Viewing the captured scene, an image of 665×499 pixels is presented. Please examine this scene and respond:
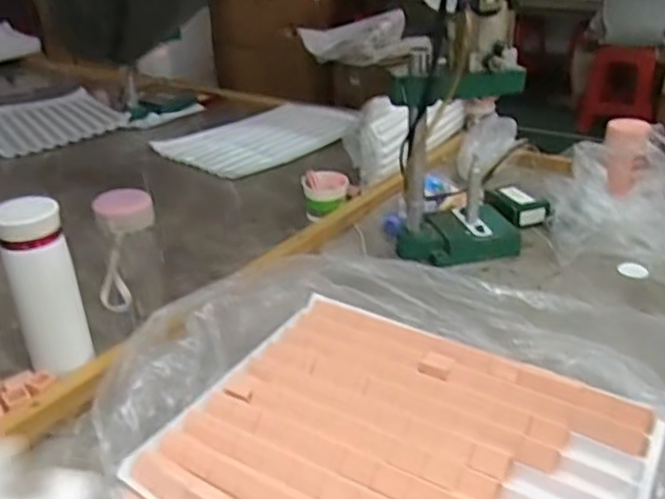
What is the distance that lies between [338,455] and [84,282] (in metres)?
0.55

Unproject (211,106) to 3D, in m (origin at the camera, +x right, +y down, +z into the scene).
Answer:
(-0.330, -0.394, 1.742)

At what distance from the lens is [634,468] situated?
0.52 meters

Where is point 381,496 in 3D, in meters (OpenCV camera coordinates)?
(0.038, 0.194, 0.491)

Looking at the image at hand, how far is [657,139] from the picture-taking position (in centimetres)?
103.8

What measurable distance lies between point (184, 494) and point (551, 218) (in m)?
0.81

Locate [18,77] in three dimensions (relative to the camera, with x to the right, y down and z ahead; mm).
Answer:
(-1050, -577, 2157)

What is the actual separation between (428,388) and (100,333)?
453 mm

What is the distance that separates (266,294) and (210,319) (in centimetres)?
6.7

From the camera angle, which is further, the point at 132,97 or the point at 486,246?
the point at 132,97

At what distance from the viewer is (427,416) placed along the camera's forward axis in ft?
1.83

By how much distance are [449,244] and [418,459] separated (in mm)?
529

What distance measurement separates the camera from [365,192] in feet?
3.68

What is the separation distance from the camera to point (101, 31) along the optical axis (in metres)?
0.53

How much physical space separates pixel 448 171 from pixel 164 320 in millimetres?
753

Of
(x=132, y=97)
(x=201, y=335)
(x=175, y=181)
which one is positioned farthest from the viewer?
(x=132, y=97)

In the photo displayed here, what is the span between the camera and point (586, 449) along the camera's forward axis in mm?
533

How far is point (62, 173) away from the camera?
53.06 inches

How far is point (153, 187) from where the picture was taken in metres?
1.24

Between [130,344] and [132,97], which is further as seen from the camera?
[132,97]

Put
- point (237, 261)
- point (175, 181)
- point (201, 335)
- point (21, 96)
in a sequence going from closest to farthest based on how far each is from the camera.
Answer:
point (201, 335)
point (237, 261)
point (175, 181)
point (21, 96)

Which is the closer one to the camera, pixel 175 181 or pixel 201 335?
pixel 201 335

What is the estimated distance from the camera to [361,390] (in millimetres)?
596
